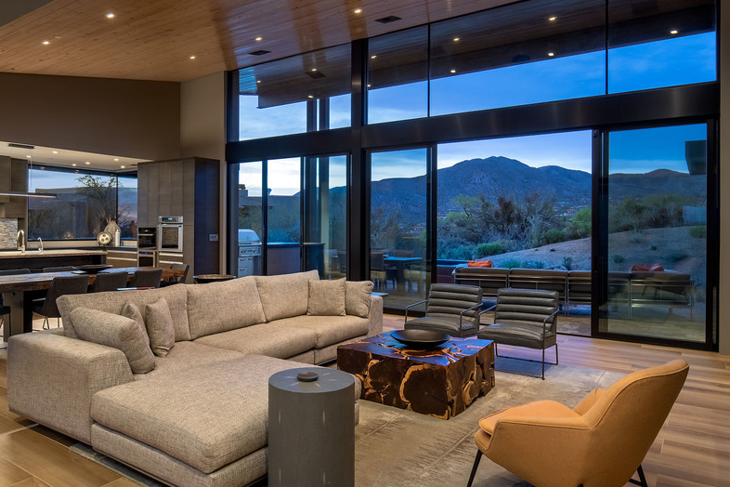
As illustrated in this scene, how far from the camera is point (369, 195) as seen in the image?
8.17 metres

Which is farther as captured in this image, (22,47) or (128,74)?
(128,74)

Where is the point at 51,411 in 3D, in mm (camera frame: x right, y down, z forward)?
(-1858, 994, 3074)

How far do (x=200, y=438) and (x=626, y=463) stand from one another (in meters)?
1.82

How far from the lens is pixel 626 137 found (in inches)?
248

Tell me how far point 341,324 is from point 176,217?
18.1ft

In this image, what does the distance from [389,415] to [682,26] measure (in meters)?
5.30

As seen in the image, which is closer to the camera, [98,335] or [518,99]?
[98,335]

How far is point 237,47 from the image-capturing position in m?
8.00

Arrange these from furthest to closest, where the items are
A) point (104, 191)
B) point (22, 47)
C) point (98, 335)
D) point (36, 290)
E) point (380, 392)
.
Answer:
point (104, 191)
point (22, 47)
point (36, 290)
point (380, 392)
point (98, 335)

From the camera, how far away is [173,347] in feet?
12.5

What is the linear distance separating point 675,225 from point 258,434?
5340mm

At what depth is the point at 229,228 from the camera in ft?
31.6

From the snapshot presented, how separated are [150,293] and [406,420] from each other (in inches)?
81.0

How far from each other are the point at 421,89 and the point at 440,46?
619mm

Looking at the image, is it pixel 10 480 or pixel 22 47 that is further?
pixel 22 47

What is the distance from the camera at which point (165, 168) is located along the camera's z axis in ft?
31.7

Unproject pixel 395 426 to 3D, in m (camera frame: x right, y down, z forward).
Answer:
(0.20, 1.19, 3.50)

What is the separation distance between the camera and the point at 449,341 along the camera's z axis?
4.41m

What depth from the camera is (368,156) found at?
8.17 m

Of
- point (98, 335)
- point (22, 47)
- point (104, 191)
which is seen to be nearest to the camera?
point (98, 335)

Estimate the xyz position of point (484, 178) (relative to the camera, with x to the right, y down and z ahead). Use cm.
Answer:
(223, -120, 1030)

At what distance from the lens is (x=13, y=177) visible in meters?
9.65
